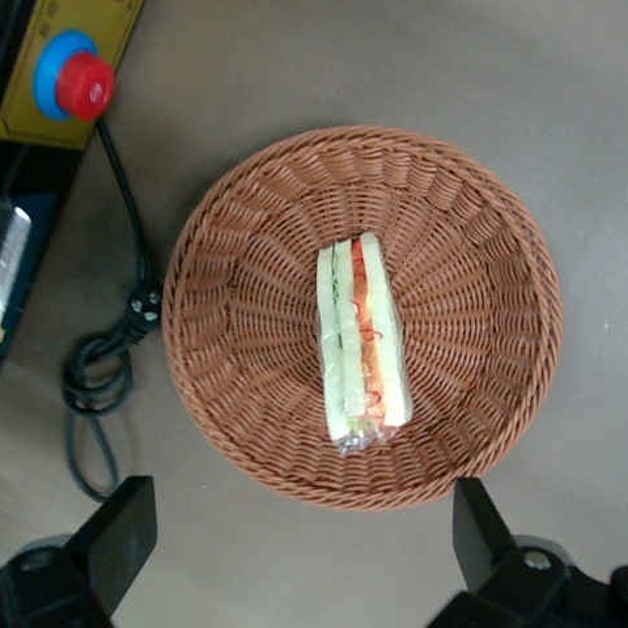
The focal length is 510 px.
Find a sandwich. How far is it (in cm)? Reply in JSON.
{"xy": [361, 344], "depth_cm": 33.2}
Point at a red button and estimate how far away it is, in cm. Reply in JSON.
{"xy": [68, 79], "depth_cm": 31.2}
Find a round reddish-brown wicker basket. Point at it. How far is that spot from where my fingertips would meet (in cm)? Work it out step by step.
Where the fingertips would meet: at (308, 483), depth ≈ 16.3 cm
Round reddish-brown wicker basket: at (225, 262), depth ≈ 40.0 cm
Forward = object depth − fingertip depth = 40.0 − 16.3 = 23.7 cm
Right of the fingertips ≈ -8.3 cm
Down from the fingertips ≈ -9.8 cm
Straight-line distance = √(forward² + right² + down²) = √(23.7² + (-8.3)² + (-9.8)²) = 27.0 cm
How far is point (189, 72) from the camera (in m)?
0.387
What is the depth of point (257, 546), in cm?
48.8
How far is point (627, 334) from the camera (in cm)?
41.2
